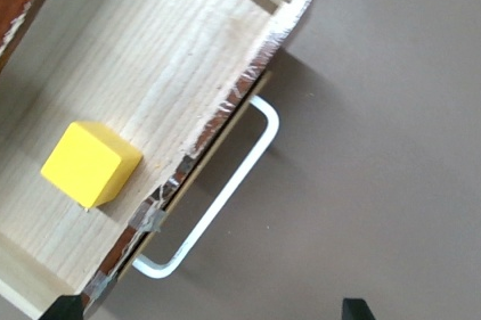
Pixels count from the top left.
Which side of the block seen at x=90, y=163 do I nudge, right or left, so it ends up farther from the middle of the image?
right
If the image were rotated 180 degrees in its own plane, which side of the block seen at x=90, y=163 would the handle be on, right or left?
left
